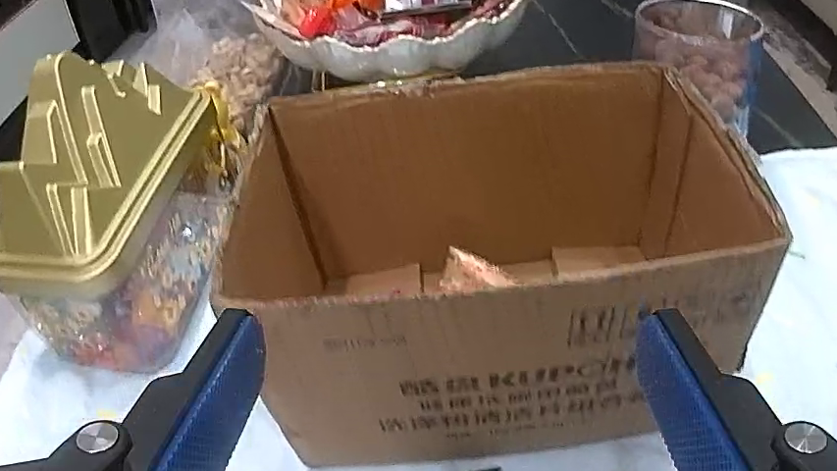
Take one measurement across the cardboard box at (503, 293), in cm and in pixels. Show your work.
Physical size ≈ 20.1 cm
Opposite edges: (482, 78), (519, 450)
Apparent size = √((519 - 482)² + (450 - 78)²) = 374 px
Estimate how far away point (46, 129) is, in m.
0.32
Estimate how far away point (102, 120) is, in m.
0.35
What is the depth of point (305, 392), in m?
0.25
